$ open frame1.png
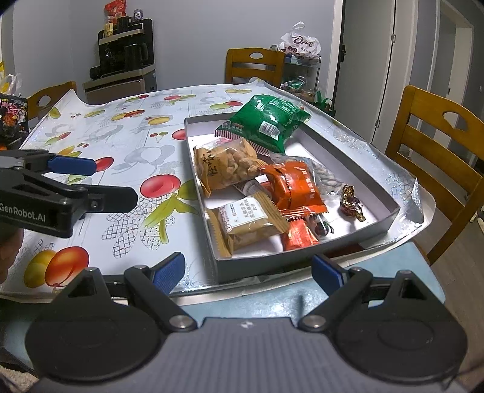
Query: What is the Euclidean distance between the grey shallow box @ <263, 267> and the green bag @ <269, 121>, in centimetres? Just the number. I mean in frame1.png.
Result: 20.7
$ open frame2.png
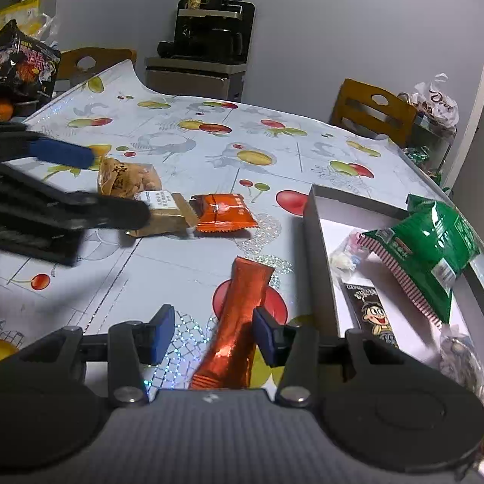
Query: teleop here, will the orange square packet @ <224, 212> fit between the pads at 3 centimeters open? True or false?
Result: false
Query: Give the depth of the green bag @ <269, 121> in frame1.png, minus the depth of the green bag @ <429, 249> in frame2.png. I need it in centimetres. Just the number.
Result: 11.7
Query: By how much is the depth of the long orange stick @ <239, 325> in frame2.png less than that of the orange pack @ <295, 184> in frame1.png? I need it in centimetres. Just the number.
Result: 3.6
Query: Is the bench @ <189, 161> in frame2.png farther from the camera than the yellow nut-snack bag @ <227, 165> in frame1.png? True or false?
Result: true
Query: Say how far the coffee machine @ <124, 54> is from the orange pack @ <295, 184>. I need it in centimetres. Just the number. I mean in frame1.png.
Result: 151.0
